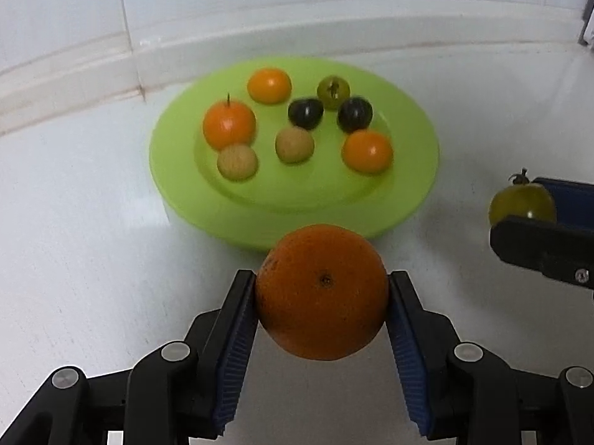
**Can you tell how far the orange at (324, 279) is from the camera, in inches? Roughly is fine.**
4in

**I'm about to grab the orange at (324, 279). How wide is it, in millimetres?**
37mm

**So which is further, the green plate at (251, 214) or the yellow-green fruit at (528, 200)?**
the green plate

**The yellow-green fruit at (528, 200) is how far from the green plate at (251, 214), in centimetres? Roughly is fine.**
16cm

